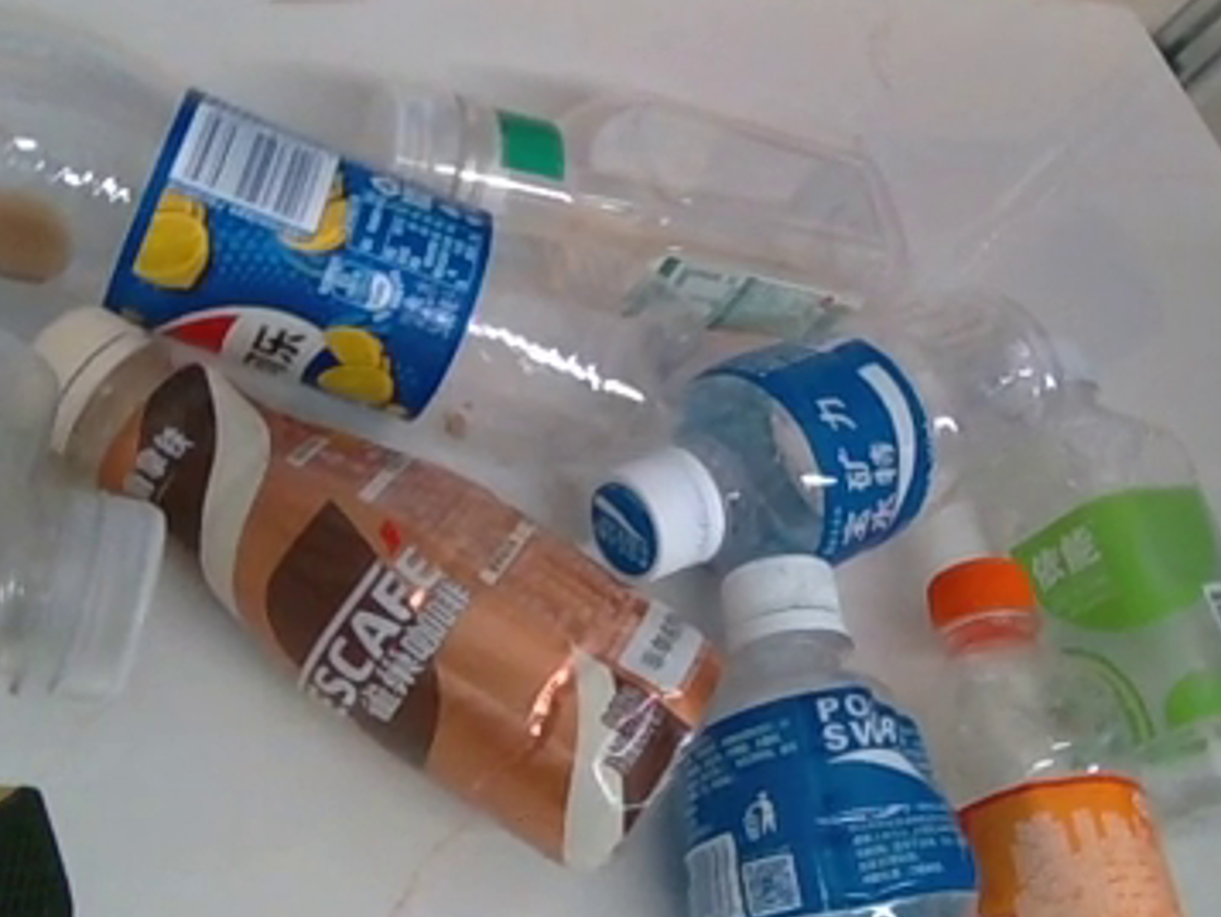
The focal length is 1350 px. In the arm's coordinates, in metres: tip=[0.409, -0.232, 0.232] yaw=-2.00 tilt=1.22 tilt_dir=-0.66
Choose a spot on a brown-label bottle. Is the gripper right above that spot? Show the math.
Brown-label bottle: at (395, 627)
Where the gripper would land: below the picture
Error right in the picture ≈ 0.021 m
Error up in the picture ≈ 0.099 m
Picture right, in the arm's axes = (cos(yaw), sin(yaw)) = (cos(-2.00), sin(-2.00)) = (-0.416, -0.909)
Picture up, in the arm's axes = (-sin(yaw), cos(yaw)) = (0.909, -0.416)
Move = error right × picture right + error up × picture up = 0.021 × (-0.416, -0.909) + 0.099 × (0.909, -0.416) = (0.081, -0.060) m
Goal = tip + move = (0.409, -0.232) + (0.081, -0.060) = (0.490, -0.292) m
Length of the move = √(0.081² + (-0.060)²) = 0.101 m
Lined up (within 0.02 m)? 0.101 ≥ 0.02, so no
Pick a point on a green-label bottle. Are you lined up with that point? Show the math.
Green-label bottle: at (1144, 593)
Where the gripper would land: below the picture
Error right in the picture ≈ 0.243 m
Error up in the picture ≈ 0.170 m
Picture right, in the arm's axes = (cos(yaw), sin(yaw)) = (cos(-2.00), sin(-2.00)) = (-0.416, -0.909)
Picture up, in the arm's axes = (-sin(yaw), cos(yaw)) = (0.909, -0.416)
Move = error right × picture right + error up × picture up = 0.243 × (-0.416, -0.909) + 0.170 × (0.909, -0.416) = (0.053, -0.292) m
Goal = tip + move = (0.409, -0.232) + (0.053, -0.292) = (0.462, -0.524) m
Length of the move = √(0.053² + (-0.292)²) = 0.297 m
Lined up (within 0.02 m)? 0.297 ≥ 0.02, so no
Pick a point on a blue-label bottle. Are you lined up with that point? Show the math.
Blue-label bottle: at (805, 781)
Where the gripper would land: below the picture
Error right in the picture ≈ 0.115 m
Error up in the picture ≈ 0.085 m
Picture right, in the arm's axes = (cos(yaw), sin(yaw)) = (cos(-2.00), sin(-2.00)) = (-0.416, -0.909)
Picture up, in the arm's axes = (-sin(yaw), cos(yaw)) = (0.909, -0.416)
Move = error right × picture right + error up × picture up = 0.115 × (-0.416, -0.909) + 0.085 × (0.909, -0.416) = (0.029, -0.140) m
Goal = tip + move = (0.409, -0.232) + (0.029, -0.140) = (0.438, -0.372) m
Length of the move = √(0.029² + (-0.140)²) = 0.143 m
Lined up (within 0.02 m)? 0.143 ≥ 0.02, so no
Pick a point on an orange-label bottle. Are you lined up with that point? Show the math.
Orange-label bottle: at (1079, 867)
Where the gripper would land: below the picture
Error right in the picture ≈ 0.196 m
Error up in the picture ≈ 0.080 m
Picture right, in the arm's axes = (cos(yaw), sin(yaw)) = (cos(-2.00), sin(-2.00)) = (-0.416, -0.909)
Picture up, in the arm's axes = (-sin(yaw), cos(yaw)) = (0.909, -0.416)
Move = error right × picture right + error up × picture up = 0.196 × (-0.416, -0.909) + 0.080 × (0.909, -0.416) = (-0.009, -0.211) m
Goal = tip + move = (0.409, -0.232) + (-0.009, -0.211) = (0.400, -0.443) m
Length of the move = √((-0.009)² + (-0.211)²) = 0.211 m
Lined up (within 0.02 m)? 0.211 ≥ 0.02, so no
